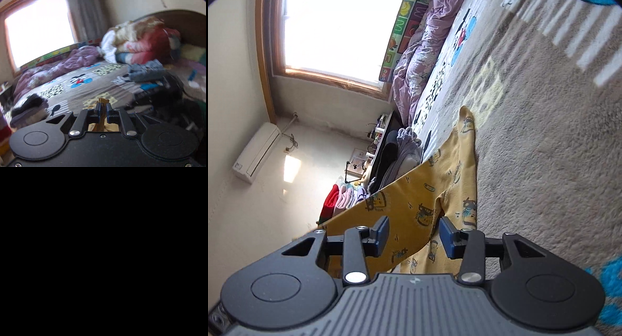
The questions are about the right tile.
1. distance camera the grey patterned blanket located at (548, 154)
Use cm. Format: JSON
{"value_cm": 10.5}
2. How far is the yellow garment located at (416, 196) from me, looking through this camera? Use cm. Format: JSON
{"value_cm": 25.5}
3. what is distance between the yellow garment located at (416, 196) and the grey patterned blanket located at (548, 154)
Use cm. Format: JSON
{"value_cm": 17.8}
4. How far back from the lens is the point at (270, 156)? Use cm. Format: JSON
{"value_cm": 204.9}
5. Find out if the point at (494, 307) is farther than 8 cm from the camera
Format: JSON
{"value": false}
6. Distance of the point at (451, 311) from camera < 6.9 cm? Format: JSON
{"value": true}
